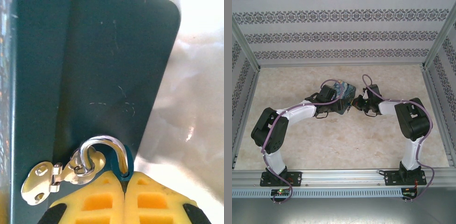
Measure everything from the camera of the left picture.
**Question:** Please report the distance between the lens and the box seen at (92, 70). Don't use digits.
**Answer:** three inches

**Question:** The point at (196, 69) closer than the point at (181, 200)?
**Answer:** no

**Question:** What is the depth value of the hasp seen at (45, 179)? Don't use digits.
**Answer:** three inches

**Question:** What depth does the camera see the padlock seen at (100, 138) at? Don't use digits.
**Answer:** three inches

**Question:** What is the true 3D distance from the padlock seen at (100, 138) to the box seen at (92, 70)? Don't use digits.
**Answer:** one inch

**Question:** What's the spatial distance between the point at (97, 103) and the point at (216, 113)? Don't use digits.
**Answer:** two inches

